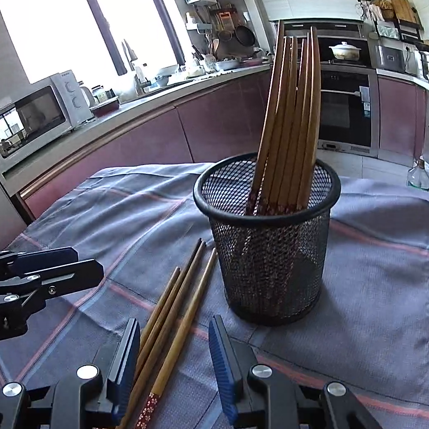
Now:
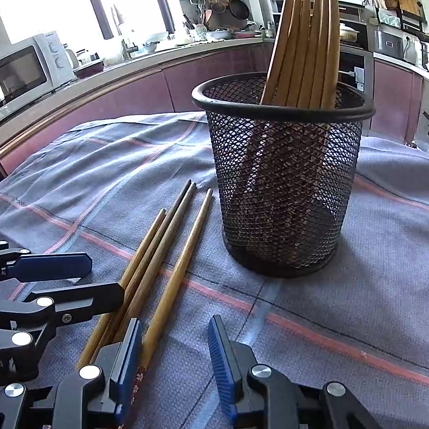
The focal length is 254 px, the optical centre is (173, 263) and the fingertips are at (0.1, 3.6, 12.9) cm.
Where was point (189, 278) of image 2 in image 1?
[197, 326]
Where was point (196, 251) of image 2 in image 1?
[202, 304]
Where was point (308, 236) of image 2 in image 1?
[289, 294]
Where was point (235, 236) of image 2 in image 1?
[233, 293]
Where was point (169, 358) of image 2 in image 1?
[180, 388]
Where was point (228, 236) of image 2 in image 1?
[228, 293]
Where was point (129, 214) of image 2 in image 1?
[149, 270]
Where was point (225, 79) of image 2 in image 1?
[223, 163]
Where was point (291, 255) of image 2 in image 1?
[275, 310]
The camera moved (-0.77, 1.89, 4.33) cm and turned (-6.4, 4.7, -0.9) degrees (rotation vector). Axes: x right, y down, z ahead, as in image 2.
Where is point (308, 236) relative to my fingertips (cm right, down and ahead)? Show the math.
Same point in image 1: (289, 294)
Lens distortion: too large to triangulate
Estimated depth ≈ 11.3 cm
Right of the camera ≈ 6.7 cm
Down from the camera ≈ -1.3 cm
Offset = (right, down, depth) - fingertips = (6.7, -1.3, 11.3) - (0.1, 3.6, 12.9) = (6.6, -4.9, -1.6) cm
Would the fingertips close on that exact spot? no
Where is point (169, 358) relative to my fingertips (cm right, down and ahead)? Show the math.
Same point in image 1: (180, 388)
Lens distortion: significant, but it mostly cancels in the depth
Without the rotation = (180, 388) rotated by (6.4, -4.7, 0.9) degrees = (158, 355)
Shift in x = 158 - 169 = -11 px
Pixels from centre = 158 - 173 = -15 px
Depth = (focal length * move right - pixels from centre * move ahead) / shift = (254 * (-0.77) - (-15) * 4.33) / (-11) = (-195.58 - (-64.95)) / (-11) = -130.63 / (-11) = 11.9 cm
Right of the camera ≈ -0.2 cm
Down from the camera ≈ 4.7 cm
Offset = (right, down, depth) - fingertips = (-0.2, 4.7, 11.9) - (0.1, 3.6, 12.9) = (-0.3, 1.1, -1.0) cm
Would the fingertips close on that exact spot? yes
